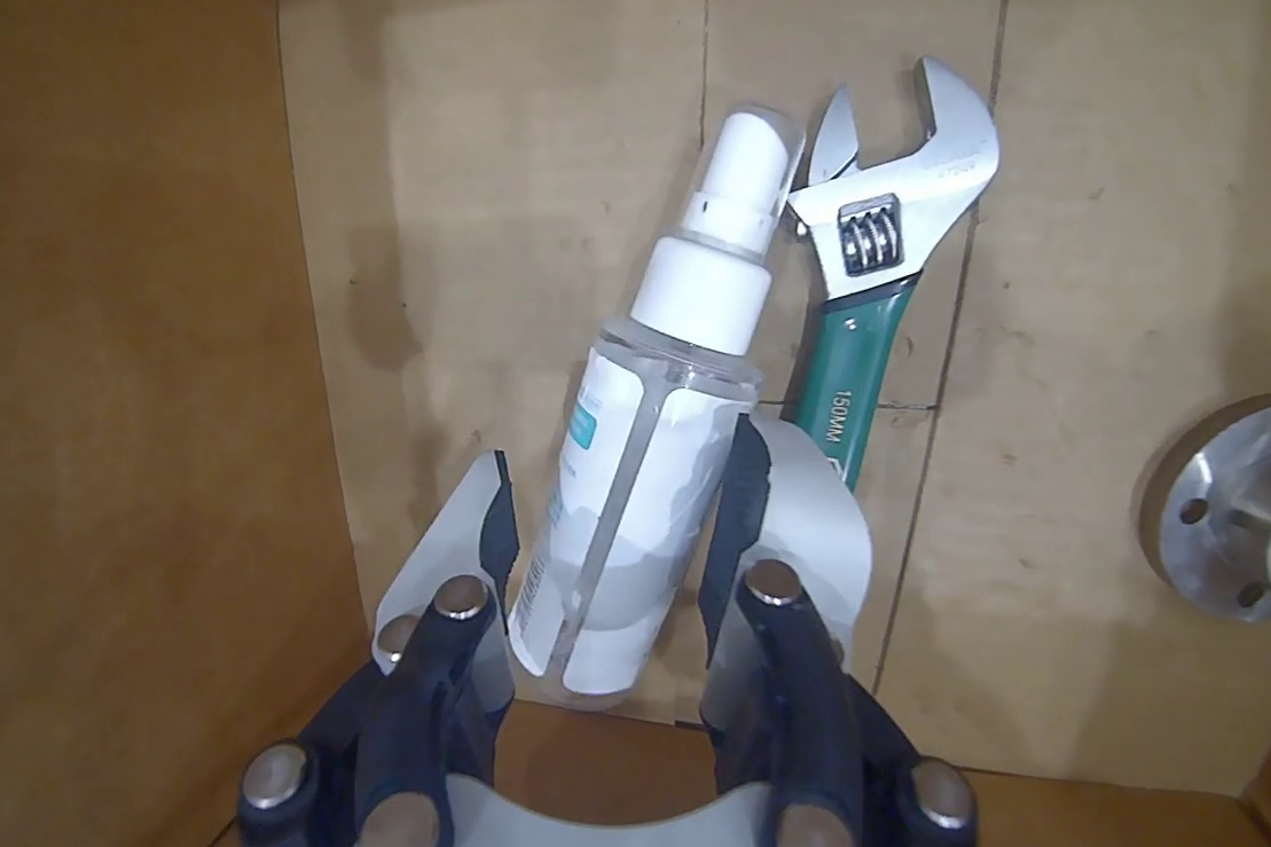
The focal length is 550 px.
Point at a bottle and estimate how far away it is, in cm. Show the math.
Position in the image: (668, 382)
Opposite edges: (585, 371), (732, 433)
Span in pixels = √((732 − 585)² + (433 − 371)²) = 160 px
Actual span ≈ 3.0 cm
Distance from the camera = focal length × actual span / span in pixels = 550 × 3.0 / 160 = 10.3 cm
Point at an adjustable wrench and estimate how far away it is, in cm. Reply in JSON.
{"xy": [877, 221], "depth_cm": 12.0}
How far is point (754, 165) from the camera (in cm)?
10.5
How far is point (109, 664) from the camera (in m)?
0.112
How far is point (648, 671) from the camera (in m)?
0.178
